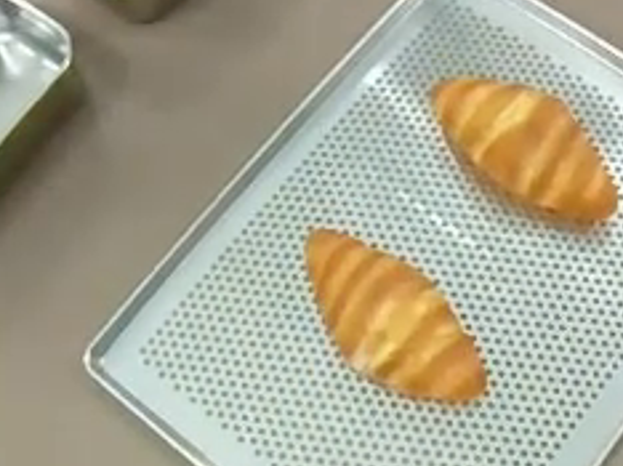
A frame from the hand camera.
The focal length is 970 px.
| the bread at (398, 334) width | 7 cm |
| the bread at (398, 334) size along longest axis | 13 cm |
